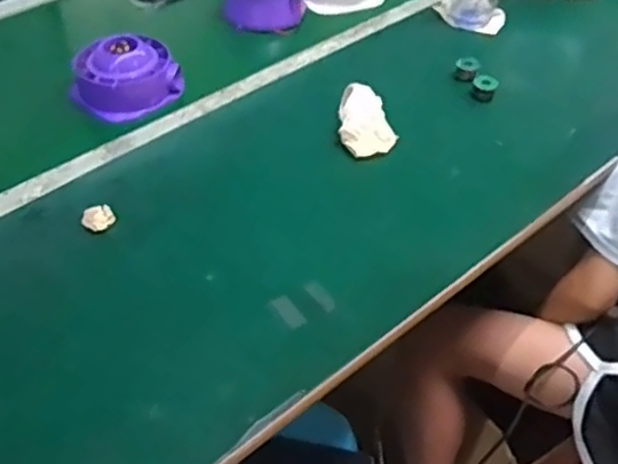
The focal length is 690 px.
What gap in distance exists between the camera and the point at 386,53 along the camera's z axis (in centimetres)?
105.7

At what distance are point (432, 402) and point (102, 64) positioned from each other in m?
0.732

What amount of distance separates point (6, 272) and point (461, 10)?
0.797 meters

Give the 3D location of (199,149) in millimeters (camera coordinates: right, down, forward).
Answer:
(-138, -101, 845)

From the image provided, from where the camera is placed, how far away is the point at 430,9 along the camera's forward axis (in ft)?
3.728

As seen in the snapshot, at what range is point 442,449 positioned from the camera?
3.864 feet

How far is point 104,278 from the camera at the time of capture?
0.704 metres

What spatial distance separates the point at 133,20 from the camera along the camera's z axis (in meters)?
1.129

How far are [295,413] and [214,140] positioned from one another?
1.274 ft

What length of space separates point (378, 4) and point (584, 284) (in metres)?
0.570

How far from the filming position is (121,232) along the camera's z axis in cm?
75.2

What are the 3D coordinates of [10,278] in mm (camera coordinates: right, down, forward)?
(-316, 50, 701)

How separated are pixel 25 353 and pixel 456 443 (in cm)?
78.0

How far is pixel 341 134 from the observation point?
0.866 m

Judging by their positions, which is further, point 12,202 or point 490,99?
point 490,99

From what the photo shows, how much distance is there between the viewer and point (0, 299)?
679mm

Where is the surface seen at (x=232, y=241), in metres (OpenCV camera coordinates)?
(-0.084, 0.010, 0.739)

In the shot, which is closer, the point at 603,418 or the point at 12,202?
the point at 12,202

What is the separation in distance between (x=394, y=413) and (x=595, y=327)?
358 millimetres

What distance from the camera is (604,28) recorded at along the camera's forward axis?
116.4 cm
